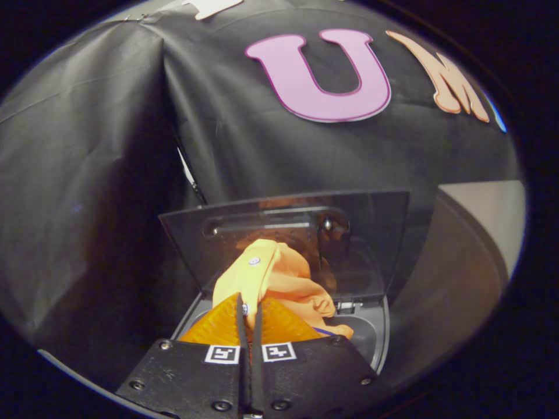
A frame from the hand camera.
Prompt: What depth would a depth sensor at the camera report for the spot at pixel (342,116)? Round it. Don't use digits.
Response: fourteen inches

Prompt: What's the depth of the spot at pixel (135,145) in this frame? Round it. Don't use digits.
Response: eleven inches

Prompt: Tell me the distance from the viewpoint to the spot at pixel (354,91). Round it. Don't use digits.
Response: twelve inches

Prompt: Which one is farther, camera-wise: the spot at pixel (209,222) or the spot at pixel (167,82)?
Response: the spot at pixel (167,82)

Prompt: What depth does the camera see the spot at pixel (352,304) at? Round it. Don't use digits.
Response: eleven inches

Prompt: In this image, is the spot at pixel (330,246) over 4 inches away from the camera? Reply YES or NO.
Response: YES

